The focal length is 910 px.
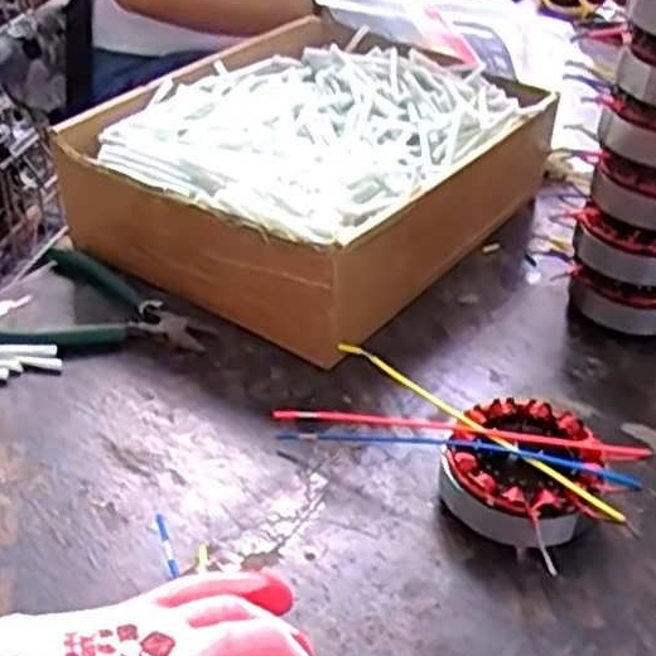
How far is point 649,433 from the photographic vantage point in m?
0.55

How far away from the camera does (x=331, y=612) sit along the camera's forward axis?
437mm

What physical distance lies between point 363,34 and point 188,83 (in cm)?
18.1

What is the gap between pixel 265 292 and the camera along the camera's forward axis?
60.0cm

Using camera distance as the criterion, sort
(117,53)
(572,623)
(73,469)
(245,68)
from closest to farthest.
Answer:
1. (572,623)
2. (73,469)
3. (245,68)
4. (117,53)

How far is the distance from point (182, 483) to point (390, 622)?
14.5cm

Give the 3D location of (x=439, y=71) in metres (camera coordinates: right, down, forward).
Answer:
(0.092, -0.208, 0.765)

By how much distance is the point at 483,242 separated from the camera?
2.357 feet

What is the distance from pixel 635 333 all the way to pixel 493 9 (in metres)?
0.29

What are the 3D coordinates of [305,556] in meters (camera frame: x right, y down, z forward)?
(-0.012, 0.119, 0.465)

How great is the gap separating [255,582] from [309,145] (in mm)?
377

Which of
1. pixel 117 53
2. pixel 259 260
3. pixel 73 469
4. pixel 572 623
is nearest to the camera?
pixel 572 623

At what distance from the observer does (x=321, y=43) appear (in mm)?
801

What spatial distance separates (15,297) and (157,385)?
0.457ft

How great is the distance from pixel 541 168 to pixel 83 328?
1.288ft

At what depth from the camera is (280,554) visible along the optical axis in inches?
18.35

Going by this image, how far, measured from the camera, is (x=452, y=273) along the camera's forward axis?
682 mm

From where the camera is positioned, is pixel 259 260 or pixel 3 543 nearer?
pixel 3 543

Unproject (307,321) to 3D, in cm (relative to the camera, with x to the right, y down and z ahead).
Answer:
(-1.3, -0.4, 59.0)

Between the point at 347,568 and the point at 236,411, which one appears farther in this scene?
the point at 236,411

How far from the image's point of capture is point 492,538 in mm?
469

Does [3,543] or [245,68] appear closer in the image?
[3,543]

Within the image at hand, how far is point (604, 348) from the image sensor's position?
0.62m
